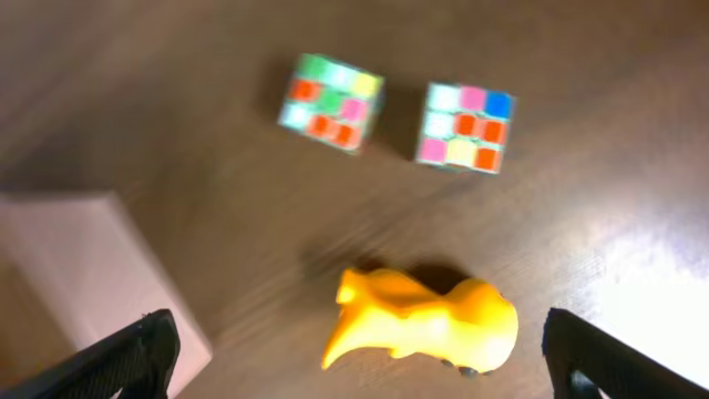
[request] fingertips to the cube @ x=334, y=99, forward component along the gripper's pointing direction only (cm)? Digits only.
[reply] 19.1
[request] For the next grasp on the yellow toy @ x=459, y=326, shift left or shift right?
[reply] right
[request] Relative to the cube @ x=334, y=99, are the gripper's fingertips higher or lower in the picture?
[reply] lower
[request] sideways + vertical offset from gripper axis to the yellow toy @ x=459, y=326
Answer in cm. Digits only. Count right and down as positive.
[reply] 7.4, 11.4
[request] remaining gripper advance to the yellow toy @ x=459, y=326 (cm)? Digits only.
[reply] 11.9
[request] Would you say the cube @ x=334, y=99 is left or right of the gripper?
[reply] left
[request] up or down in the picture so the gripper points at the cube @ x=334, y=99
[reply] up
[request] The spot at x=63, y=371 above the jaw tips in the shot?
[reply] no
